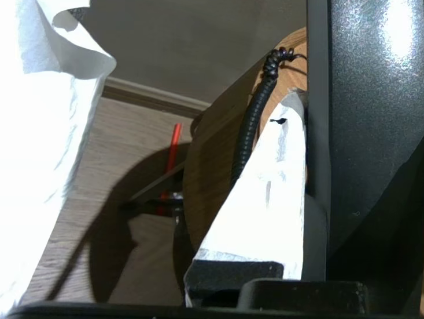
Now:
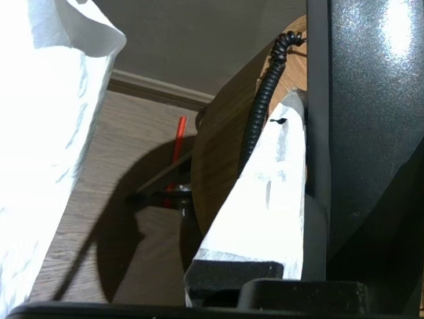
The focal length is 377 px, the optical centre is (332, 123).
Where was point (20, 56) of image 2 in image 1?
[9, 82]
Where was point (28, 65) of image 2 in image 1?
[17, 90]
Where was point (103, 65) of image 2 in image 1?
[93, 87]
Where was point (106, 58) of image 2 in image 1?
[96, 80]
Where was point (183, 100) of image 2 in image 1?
[178, 107]
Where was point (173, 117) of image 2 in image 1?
[168, 124]
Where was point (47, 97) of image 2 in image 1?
[36, 120]
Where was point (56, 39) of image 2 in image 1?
[46, 64]
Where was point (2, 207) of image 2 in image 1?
out of view
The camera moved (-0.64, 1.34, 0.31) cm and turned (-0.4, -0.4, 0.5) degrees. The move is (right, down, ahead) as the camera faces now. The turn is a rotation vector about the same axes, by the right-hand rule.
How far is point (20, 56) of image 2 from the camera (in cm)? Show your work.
Same point in image 1: (9, 82)
Lens distortion: too large to triangulate
Depth by eye ≈ 19.4 cm
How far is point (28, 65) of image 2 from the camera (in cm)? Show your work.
Same point in image 1: (17, 90)
Lens distortion: too large to triangulate
Depth by eye ≈ 19.9 cm
